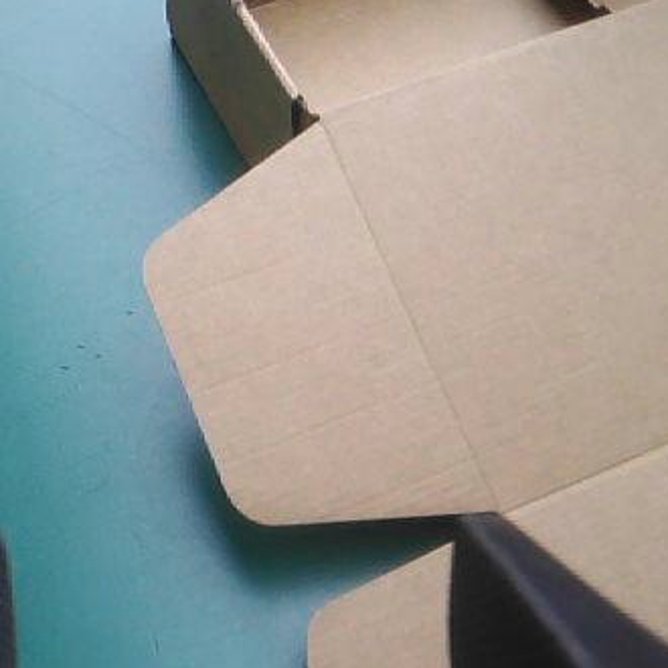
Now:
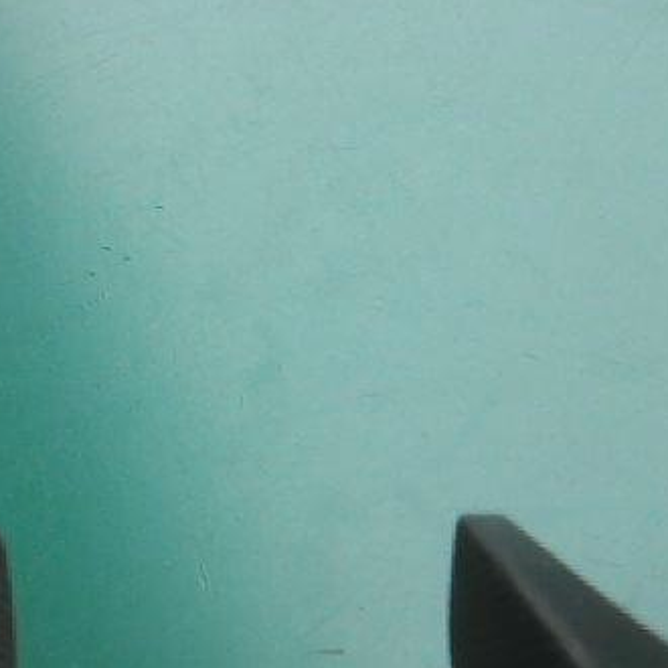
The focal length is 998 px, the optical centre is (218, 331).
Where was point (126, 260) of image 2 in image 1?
[98, 357]
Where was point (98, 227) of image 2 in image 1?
[74, 329]
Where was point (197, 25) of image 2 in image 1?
[169, 160]
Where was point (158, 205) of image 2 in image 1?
[129, 311]
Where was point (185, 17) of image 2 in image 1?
[158, 153]
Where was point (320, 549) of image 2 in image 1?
[263, 617]
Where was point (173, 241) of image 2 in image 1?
[140, 343]
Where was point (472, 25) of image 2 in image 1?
hidden
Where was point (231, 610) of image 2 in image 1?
out of view
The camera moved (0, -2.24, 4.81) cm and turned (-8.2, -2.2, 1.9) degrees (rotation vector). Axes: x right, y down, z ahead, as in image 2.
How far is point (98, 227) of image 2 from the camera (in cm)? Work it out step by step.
Same point in image 1: (74, 329)
Lens distortion: small
Without the rotation = (74, 329) rotated by (8.2, 2.2, -1.9) degrees = (109, 190)
Disparity in y = 190 − 227 = -37 px
Pixels from centre = 190 − 331 = -141 px
Depth = (focal length × move down − pixels from centre × move ahead) / disparity = (998 × (-2.24) − (-141) × 4.81) / (-37) = (-2235.52 − (-678.21)) / (-37) = -1557.31 / (-37) = 42.1 cm
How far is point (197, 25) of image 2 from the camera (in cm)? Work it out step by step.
Same point in image 1: (169, 160)
Lens distortion: small
Without the rotation = (169, 160) rotated by (8.2, 2.2, -1.9) degrees = (198, 10)
Disparity in y = 10 − 25 = -15 px
Pixels from centre = 10 − 331 = -321 px
Depth = (focal length × move down − pixels from centre × move ahead) / disparity = (998 × (-2.24) − (-321) × 4.81) / (-15) = (-2235.52 − (-1544.01)) / (-15) = -691.51 / (-15) = 46.1 cm
